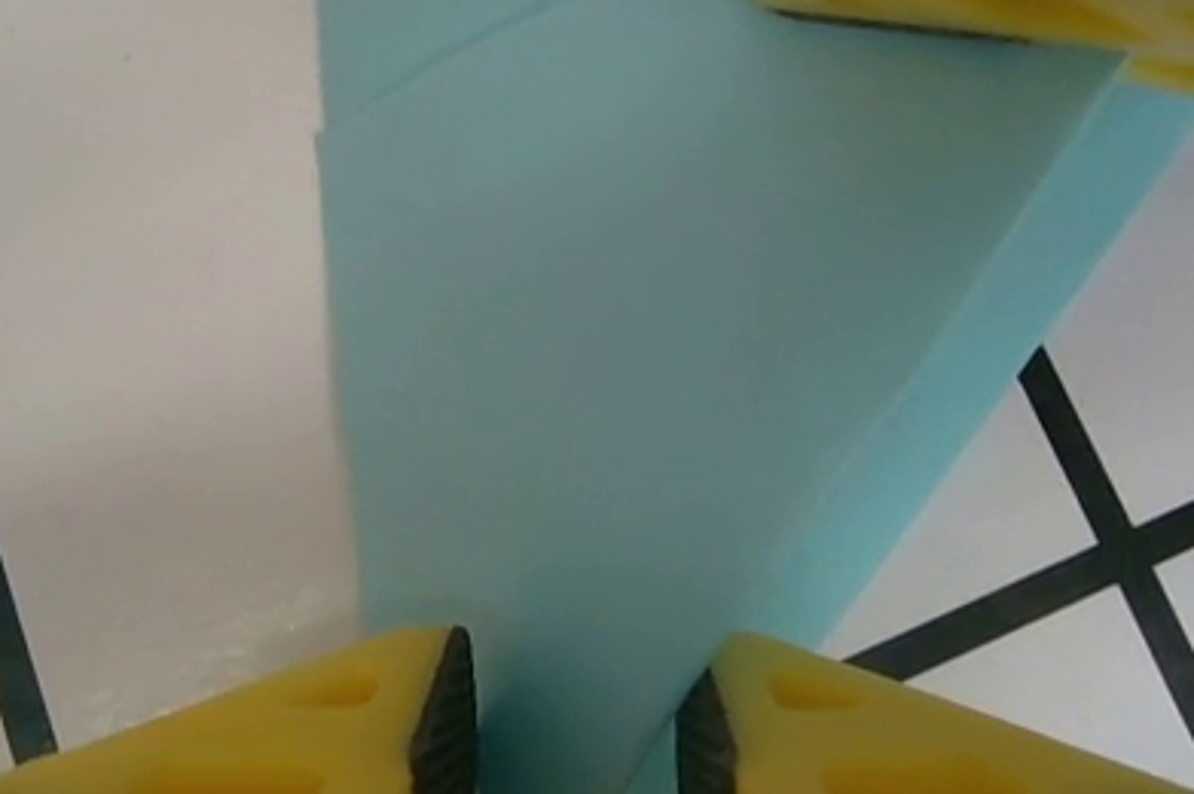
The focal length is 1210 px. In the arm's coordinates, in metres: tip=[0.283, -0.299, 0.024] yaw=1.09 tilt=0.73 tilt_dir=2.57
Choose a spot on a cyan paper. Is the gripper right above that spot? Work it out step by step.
Cyan paper: pixel (597, 422)
Going straight down, the gripper lands at: (568, 675)
Offset right in the picture ≈ 0.003 m
Offset up in the picture ≈ 0.021 m
Picture right, in the arm's axes = (cos(yaw), sin(yaw)) = (cos(1.09), sin(1.09)) = (0.462, 0.887)
Picture up, in the arm's axes = (-sin(yaw), cos(yaw)) = (-0.887, 0.462)
Move = offset right × picture right + offset up × picture up = 0.003 × (0.462, 0.887) + 0.021 × (-0.887, 0.462) = (-0.017, 0.012) m
Target = tip + move = (0.283, -0.299) + (-0.017, 0.012) = (0.266, -0.287) m
Distance to move = √((-0.017)² + 0.012²) = 0.021 m
Lined up (within 0.02 m)? 0.021 ≥ 0.02, so no
